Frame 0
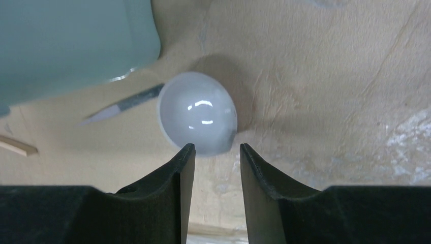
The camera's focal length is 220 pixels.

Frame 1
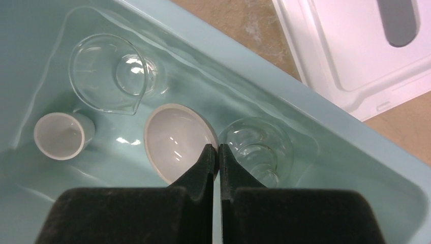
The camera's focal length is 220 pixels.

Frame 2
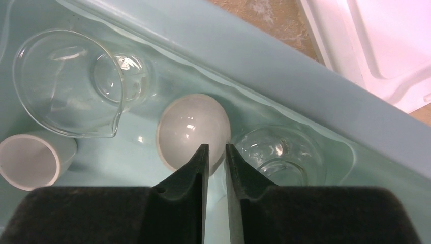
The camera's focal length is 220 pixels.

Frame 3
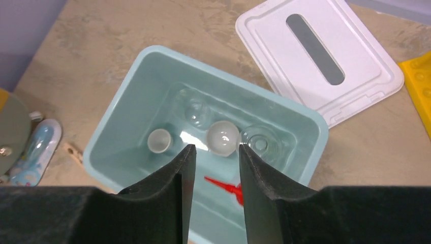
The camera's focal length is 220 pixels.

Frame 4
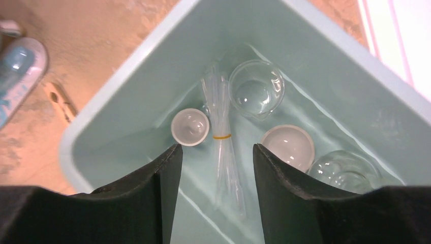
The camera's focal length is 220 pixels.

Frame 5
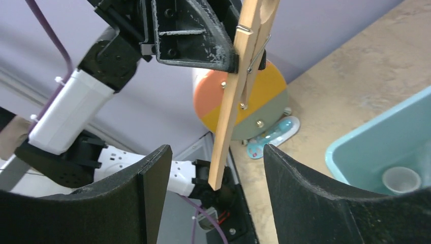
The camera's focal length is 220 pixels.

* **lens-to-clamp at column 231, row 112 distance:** 15.1 cm
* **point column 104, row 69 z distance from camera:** 27.7 cm
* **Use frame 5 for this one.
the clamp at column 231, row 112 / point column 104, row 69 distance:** 20.8 cm
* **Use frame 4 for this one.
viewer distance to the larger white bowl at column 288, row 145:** 27.0 cm
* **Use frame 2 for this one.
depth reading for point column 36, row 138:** 15.5 cm
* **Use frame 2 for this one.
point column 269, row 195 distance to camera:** 3.6 cm
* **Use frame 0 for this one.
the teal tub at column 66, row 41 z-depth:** 10.2 cm
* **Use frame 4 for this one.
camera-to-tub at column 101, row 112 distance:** 16.6 cm
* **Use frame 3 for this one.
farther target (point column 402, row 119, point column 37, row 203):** Point column 402, row 119
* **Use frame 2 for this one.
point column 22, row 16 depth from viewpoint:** 13.2 cm
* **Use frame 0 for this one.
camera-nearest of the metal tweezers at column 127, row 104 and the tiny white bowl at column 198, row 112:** The tiny white bowl
